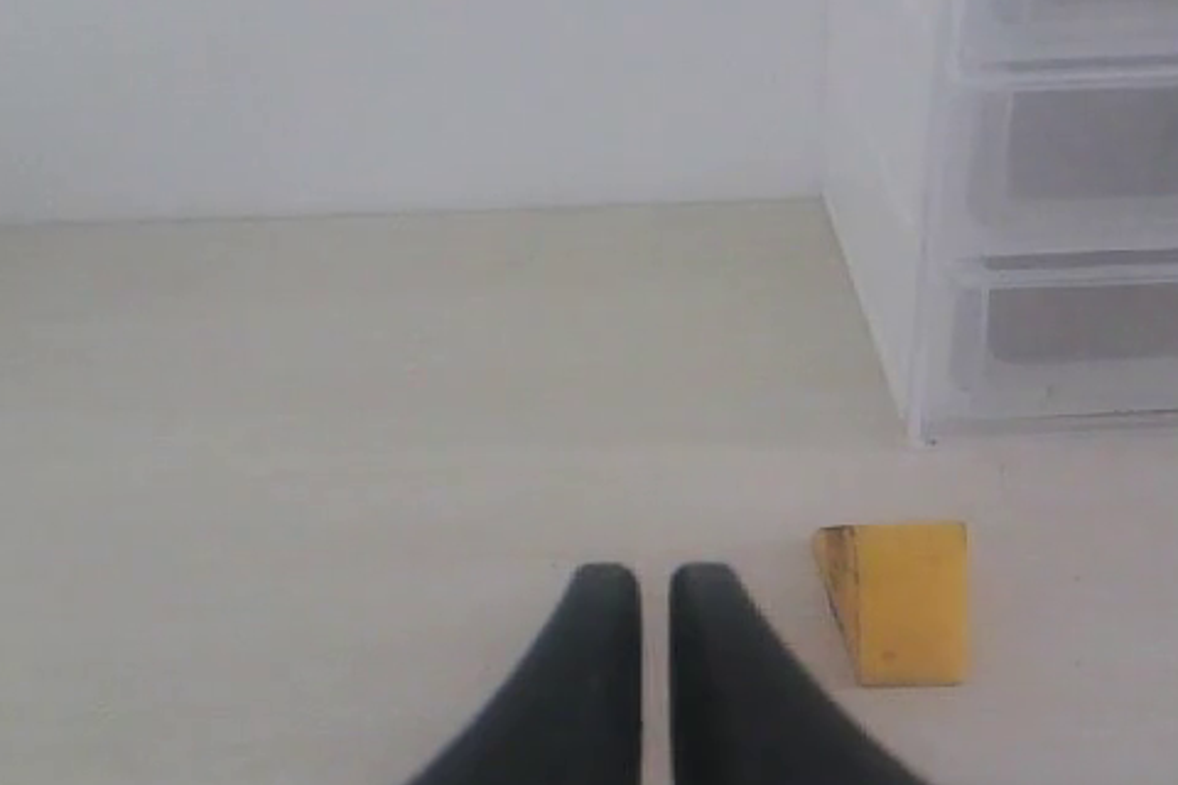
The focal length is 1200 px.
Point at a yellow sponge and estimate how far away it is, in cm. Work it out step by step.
Position in the image: (894, 575)
Edges: (890, 526), (896, 686)
Apparent size = sqrt((896 - 890)**2 + (686 - 526)**2) = 160 px
Physical size ~ 4.9 cm
Depth = focal length * physical size / apparent size = 1200 * 4.9 / 160 = 36.8 cm
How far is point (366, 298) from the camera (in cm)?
60.6
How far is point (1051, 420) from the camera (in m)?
0.480
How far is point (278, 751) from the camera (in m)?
0.356
